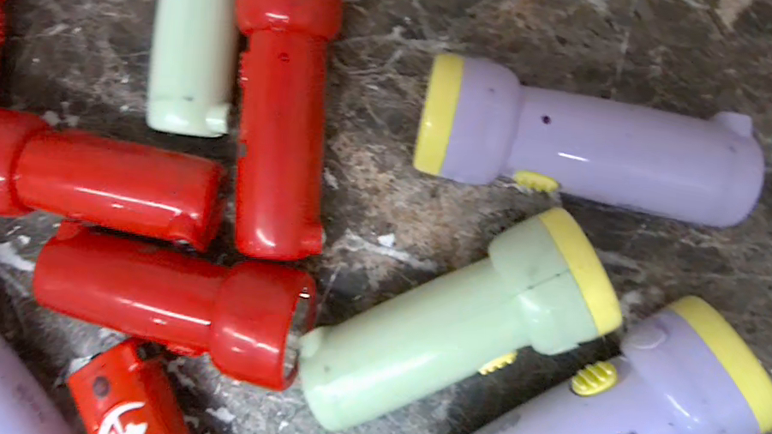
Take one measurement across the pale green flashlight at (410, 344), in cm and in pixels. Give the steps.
True size ≈ 11.8 cm
Edge pixels: (303, 391), (599, 262)
Size in pixels = √((599 − 303)² + (391 − 262)²) = 323 px
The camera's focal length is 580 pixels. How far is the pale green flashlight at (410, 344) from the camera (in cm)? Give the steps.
Depth = focal length × true size / size in pixels = 580 × 11.8 / 323 = 21.2 cm
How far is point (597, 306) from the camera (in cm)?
19.8
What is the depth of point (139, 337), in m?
0.244
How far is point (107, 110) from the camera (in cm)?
28.8
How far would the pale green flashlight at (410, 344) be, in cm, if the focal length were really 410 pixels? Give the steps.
Depth = focal length × true size / size in pixels = 410 × 11.8 / 323 = 15.0 cm
